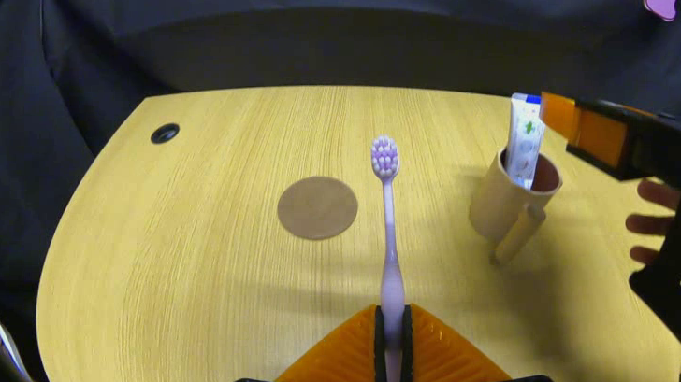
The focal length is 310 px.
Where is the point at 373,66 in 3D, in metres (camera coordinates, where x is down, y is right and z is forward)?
(-0.261, 0.053, 0.507)

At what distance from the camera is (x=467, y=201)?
0.344 meters

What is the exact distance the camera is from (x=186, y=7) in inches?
15.11

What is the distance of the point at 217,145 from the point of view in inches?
16.81

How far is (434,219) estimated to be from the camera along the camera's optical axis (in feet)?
1.079

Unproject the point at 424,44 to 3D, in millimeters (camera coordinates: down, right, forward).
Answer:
(-298, 137, 457)

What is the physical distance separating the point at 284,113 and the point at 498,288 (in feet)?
1.431

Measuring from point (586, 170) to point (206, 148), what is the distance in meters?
0.621

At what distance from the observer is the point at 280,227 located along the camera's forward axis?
32.7 cm

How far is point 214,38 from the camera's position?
0.446 m

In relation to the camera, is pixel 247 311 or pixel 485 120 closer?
pixel 247 311

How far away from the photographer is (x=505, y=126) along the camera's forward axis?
0.455 metres

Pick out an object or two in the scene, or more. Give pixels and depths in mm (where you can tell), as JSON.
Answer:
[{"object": "white toothpaste tube", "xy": [523, 137], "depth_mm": 231}, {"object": "round brown coaster", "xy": [317, 207], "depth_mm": 344}, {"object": "purple toothbrush", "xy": [389, 219]}, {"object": "beige cup", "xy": [503, 202], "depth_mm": 260}, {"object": "wooden desktop", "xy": [193, 258], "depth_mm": 295}]

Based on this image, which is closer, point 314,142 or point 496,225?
point 496,225

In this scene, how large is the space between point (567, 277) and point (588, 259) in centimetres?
5.3

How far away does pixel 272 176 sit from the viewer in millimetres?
383

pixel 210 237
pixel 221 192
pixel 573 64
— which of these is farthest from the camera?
pixel 573 64
